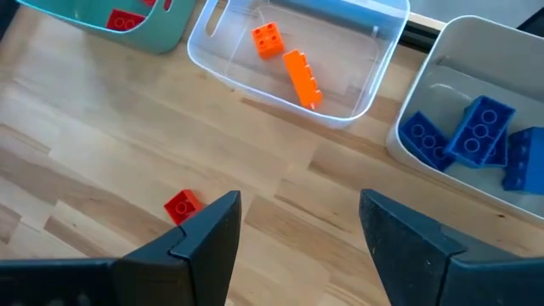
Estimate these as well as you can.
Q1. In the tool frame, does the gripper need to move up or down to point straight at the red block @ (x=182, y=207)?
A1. down

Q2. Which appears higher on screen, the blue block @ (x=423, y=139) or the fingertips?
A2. the blue block @ (x=423, y=139)

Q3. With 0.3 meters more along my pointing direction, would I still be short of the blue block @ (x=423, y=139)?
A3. nope

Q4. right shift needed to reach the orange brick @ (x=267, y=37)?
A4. nope

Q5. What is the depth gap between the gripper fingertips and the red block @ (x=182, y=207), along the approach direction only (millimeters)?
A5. 191 millimeters

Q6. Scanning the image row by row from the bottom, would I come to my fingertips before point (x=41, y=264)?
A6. nope

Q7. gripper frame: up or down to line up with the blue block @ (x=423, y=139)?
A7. down

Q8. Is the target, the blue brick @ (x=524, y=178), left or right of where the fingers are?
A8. right

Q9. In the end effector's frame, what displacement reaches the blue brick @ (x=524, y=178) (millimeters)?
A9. 230 millimeters right, 60 millimeters down and 146 millimeters forward

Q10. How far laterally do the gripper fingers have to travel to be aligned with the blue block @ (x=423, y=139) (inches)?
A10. 5.7 inches right

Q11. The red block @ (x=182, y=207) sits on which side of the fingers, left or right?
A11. left

